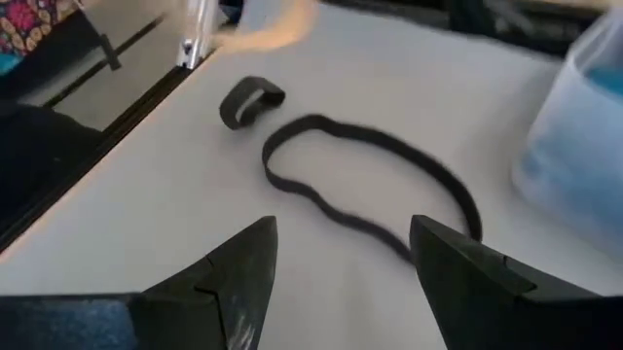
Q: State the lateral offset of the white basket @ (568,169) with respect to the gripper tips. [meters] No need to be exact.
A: 0.12 m right
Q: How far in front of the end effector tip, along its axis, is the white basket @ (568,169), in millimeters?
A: ~62 mm
